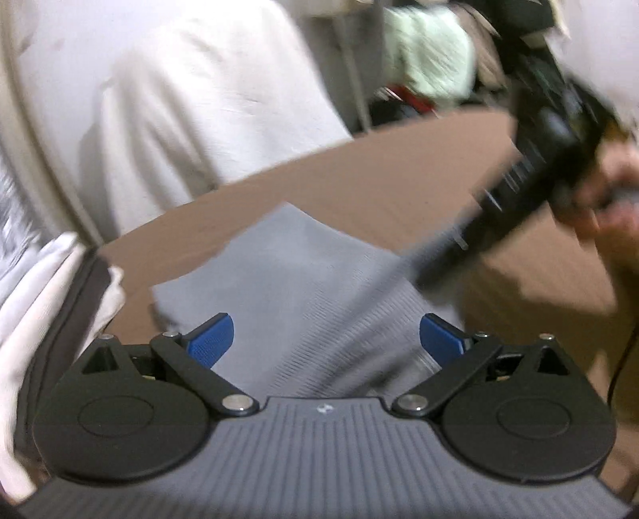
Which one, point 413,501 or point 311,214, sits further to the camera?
point 311,214

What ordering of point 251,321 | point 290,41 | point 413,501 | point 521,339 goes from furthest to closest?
point 290,41, point 251,321, point 521,339, point 413,501

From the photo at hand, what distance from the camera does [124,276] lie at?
1.296 feet

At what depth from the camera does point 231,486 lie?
0.040 m

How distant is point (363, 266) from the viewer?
26.7 centimetres

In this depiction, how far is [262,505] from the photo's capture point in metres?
0.036

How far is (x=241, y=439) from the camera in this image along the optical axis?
5.2 cm

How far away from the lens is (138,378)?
6.5 centimetres

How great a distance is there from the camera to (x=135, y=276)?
1.268 feet

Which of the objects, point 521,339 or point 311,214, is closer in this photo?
point 521,339

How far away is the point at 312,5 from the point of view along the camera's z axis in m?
0.676

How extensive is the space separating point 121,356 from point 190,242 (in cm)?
34.7

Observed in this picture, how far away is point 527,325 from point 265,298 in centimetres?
23.2

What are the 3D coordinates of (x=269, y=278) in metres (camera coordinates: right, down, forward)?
(-0.054, 0.019, 0.295)

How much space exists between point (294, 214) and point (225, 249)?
94 mm

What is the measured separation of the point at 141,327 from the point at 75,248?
15.7 cm

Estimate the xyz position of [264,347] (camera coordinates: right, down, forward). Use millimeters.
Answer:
(-49, 75, 241)

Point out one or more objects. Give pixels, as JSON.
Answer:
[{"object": "thin black cable", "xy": [621, 359]}]
